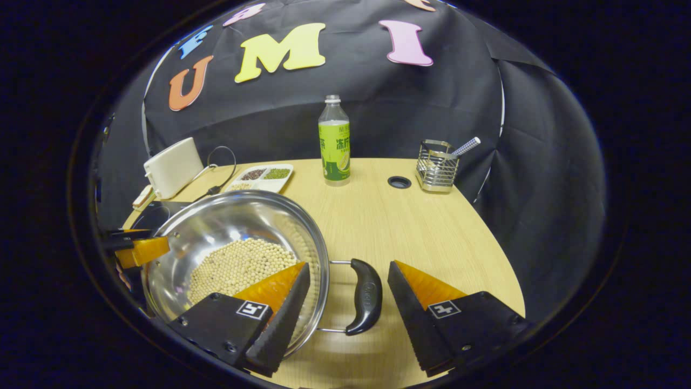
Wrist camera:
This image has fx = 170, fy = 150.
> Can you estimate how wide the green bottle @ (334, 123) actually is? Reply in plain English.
Approximately 6.0 cm.
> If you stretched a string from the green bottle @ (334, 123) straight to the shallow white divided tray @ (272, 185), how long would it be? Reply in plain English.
I get 20.8 cm.
